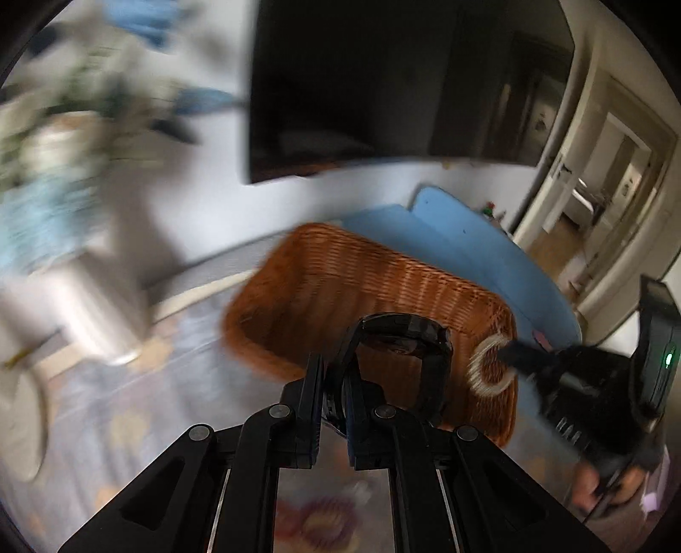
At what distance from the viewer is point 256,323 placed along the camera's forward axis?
0.806 feet

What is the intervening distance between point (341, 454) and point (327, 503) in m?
0.051

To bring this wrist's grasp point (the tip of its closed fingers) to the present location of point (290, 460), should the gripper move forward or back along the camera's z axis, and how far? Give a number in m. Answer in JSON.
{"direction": "back", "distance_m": 0.068}

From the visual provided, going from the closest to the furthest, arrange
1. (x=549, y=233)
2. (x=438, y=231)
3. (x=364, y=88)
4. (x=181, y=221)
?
(x=364, y=88) < (x=181, y=221) < (x=438, y=231) < (x=549, y=233)

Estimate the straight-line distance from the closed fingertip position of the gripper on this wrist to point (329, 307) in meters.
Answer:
0.173

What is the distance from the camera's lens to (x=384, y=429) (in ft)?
0.228

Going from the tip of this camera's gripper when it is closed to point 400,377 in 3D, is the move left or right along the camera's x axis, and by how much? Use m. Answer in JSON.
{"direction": "right", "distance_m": 0.069}

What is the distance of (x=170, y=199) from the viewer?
242mm

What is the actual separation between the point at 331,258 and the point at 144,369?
25.9cm

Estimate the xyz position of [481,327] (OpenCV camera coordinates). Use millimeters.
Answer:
(186, 47, 295)

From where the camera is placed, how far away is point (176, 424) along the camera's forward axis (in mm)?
196

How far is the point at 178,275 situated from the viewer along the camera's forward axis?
0.962 feet

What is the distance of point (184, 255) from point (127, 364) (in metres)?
0.159

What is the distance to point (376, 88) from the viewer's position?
0.180 meters

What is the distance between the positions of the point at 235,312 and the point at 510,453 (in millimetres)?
344

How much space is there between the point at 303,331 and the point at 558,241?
3902 mm

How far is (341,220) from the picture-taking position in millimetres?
437

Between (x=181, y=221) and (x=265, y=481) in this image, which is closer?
(x=265, y=481)

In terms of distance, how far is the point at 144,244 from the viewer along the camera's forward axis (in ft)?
0.831

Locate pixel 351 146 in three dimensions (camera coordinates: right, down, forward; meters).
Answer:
(0.016, -0.135, 0.218)

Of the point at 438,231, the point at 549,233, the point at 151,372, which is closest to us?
the point at 151,372

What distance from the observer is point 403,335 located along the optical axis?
120 mm

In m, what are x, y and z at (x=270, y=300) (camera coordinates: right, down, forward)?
(-0.067, 0.010, 0.266)

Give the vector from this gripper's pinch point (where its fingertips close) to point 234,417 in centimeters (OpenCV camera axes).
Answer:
(-9.5, 8.6, 8.4)

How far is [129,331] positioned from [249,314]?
128 mm

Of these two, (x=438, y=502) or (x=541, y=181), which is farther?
(x=541, y=181)

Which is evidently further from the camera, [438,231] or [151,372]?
[438,231]
